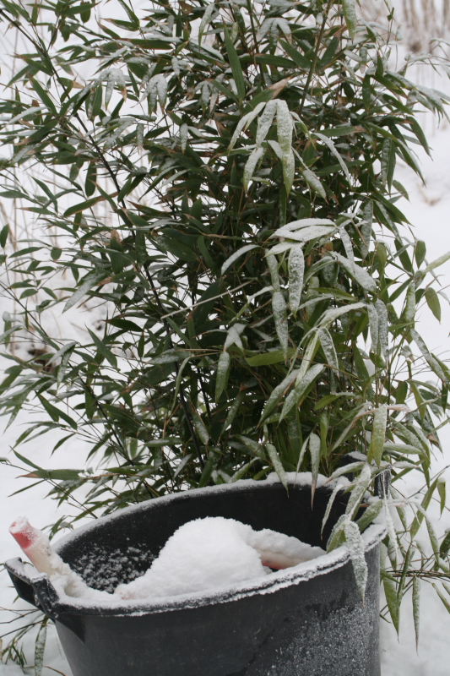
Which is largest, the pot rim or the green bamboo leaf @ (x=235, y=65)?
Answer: the pot rim
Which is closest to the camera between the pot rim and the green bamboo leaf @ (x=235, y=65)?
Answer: the pot rim
